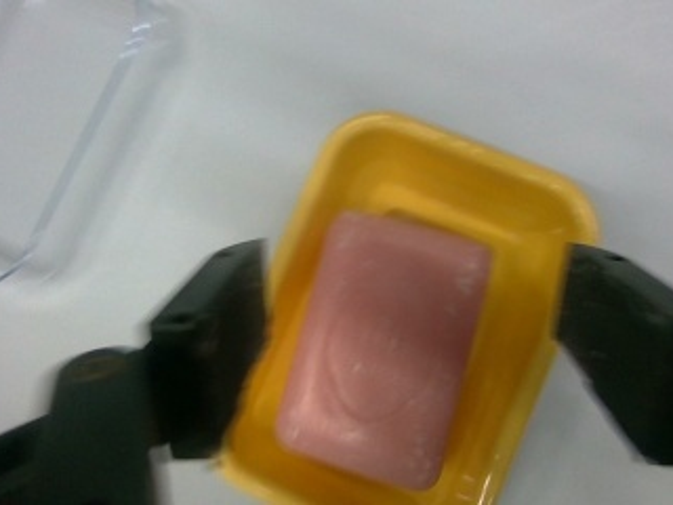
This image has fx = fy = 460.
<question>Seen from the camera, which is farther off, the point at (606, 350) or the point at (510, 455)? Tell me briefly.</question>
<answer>The point at (510, 455), I'd say.</answer>
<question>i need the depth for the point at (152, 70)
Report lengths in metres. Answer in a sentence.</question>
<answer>The point at (152, 70) sits about 0.205 m away.</answer>
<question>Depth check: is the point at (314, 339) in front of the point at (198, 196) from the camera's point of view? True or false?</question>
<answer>True</answer>
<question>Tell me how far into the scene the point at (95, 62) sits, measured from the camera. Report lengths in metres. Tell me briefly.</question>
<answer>Close to 0.210 m.</answer>
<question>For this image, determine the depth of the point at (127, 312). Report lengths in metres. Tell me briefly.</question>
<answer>0.196 m or so.</answer>
